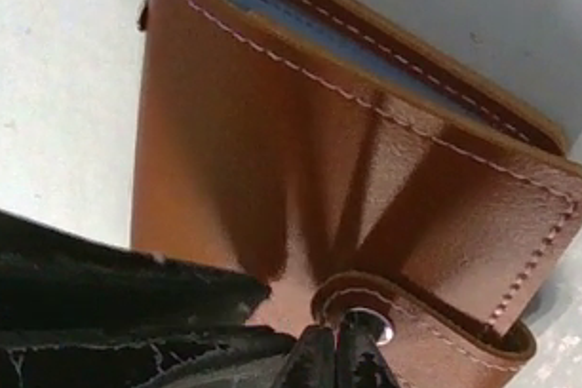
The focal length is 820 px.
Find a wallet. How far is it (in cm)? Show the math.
Position in the image: (352, 175)
Endpoints: (146, 64), (532, 297)
Size in pixels = sqrt((532 - 146)^2 + (297 - 64)^2) = 451 px
Real size: about 7.6 cm
Distance from the camera = focal length * real size / size in pixels = 820 * 7.6 / 451 = 13.8 cm
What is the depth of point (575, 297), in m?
0.144
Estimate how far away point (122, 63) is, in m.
0.167
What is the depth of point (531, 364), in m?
0.159
